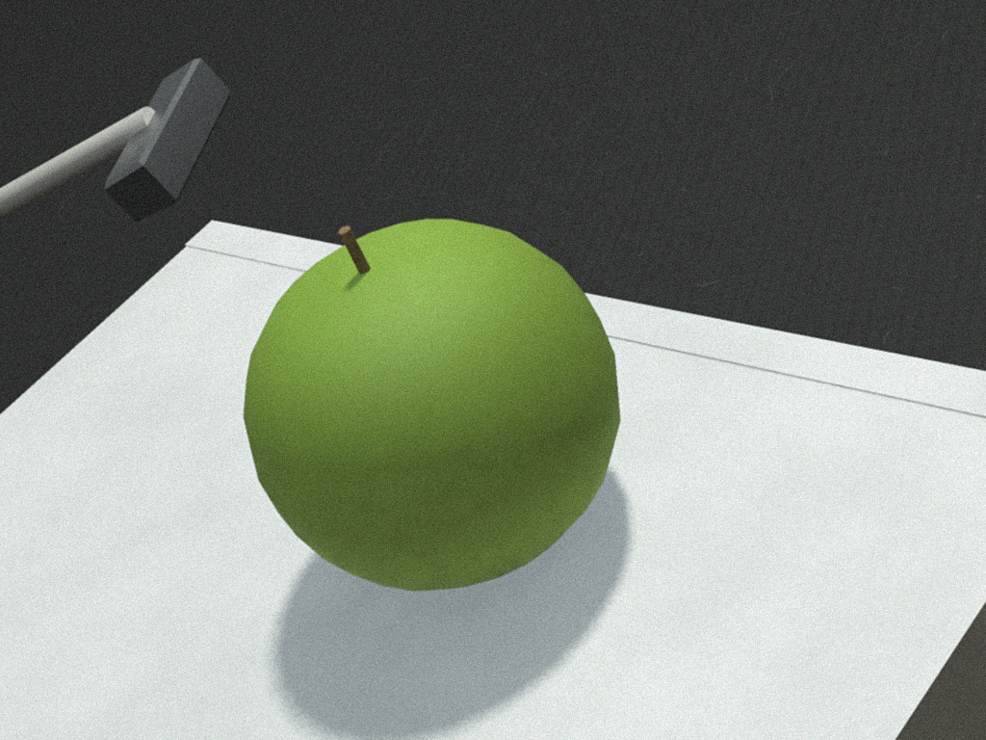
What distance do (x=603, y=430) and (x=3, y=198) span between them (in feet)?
1.82

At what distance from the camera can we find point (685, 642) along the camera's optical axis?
343 millimetres

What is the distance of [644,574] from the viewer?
36.2 centimetres

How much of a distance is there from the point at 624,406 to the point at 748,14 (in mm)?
917

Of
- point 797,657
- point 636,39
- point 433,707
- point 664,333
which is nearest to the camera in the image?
point 797,657

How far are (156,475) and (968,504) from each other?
211 mm

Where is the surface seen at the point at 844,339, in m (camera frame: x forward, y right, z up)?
(0.954, 0.191, 0.016)

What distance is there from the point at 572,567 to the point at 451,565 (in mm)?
35

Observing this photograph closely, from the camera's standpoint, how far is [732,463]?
378 mm

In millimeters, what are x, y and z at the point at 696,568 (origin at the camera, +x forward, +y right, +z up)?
(357, 41, -41)

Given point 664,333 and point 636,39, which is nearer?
point 664,333

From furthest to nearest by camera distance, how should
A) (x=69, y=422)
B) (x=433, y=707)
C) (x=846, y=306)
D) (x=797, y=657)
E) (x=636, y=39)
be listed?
1. (x=636, y=39)
2. (x=846, y=306)
3. (x=69, y=422)
4. (x=433, y=707)
5. (x=797, y=657)

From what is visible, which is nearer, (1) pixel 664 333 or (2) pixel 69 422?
(1) pixel 664 333

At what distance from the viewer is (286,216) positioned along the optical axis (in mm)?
1291

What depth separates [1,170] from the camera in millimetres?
1546

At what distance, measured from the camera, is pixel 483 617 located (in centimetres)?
36.9

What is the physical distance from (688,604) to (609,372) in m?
0.05

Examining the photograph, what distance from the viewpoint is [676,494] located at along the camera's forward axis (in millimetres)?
377

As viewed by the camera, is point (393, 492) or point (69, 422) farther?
point (69, 422)

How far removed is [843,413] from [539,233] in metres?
0.78

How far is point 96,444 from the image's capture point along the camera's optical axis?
47.5 centimetres

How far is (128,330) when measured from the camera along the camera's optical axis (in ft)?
1.70

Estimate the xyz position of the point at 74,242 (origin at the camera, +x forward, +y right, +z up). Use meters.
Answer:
(1.385, -0.330, 0.101)
